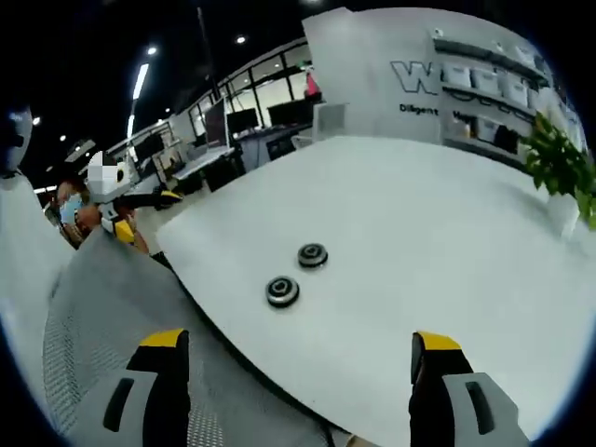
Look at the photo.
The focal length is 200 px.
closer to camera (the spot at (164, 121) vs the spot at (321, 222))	The spot at (321, 222)
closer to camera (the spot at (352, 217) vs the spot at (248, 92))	The spot at (352, 217)
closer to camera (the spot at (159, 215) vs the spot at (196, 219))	The spot at (196, 219)
